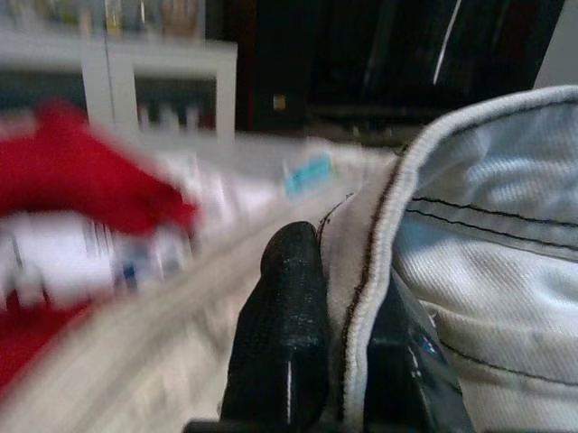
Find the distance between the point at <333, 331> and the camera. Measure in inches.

The depth is 2.4 inches.

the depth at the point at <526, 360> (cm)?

The camera is 8.0 centimetres from the point at <526, 360>.

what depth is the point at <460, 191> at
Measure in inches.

3.3 inches.

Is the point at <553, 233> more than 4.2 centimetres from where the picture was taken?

Yes

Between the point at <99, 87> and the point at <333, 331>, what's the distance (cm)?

roughly 108.1 centimetres

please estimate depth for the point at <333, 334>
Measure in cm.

Roughly 6.0 centimetres.

